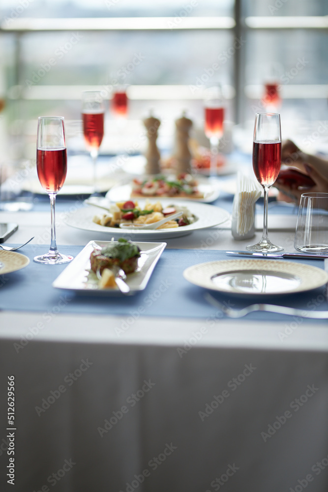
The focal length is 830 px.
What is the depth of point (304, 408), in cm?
107.4
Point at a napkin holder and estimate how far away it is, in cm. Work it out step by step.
Pixel: (244, 208)
Opposite edges: (240, 240), (247, 177)
Size in the image = √((247 − 240)² + (240 − 177)²) = 63 px
Real size ≈ 11.2 cm
Depth = focal length × real size / size in the image = 830 × 11.2 / 63 = 147.6 cm
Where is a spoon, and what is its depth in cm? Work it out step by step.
Pixel: (153, 224)
Opposite edges: (121, 228), (183, 212)
Size in the image = √((183 − 121)² + (228 − 212)²) = 64 px
Real size ≈ 11.2 cm
Depth = focal length × real size / size in the image = 830 × 11.2 / 64 = 145.2 cm
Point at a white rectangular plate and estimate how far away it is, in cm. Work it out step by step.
Pixel: (133, 280)
Opposite edges: (53, 282), (158, 260)
Size in the image = √((158 − 53)² + (282 − 260)²) = 107 px
Real size ≈ 15.7 cm
Depth = focal length × real size / size in the image = 830 × 15.7 / 107 = 121.8 cm
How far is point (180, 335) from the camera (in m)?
1.083
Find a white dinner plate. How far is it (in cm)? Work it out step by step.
Pixel: (196, 208)
Opposite edges: (68, 225), (228, 217)
Size in the image = √((228 − 68)² + (225 − 217)²) = 160 px
Real size ≈ 29.1 cm
Depth = focal length × real size / size in the image = 830 × 29.1 / 160 = 151.0 cm
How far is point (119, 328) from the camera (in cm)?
109.8
